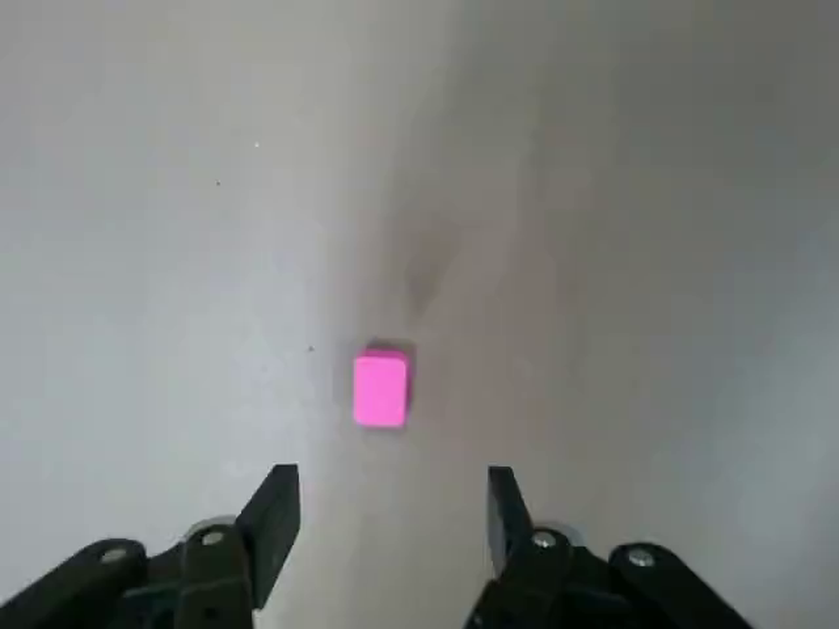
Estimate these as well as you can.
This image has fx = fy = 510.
The overall length of the small pink rectangular block works out to 35 mm.
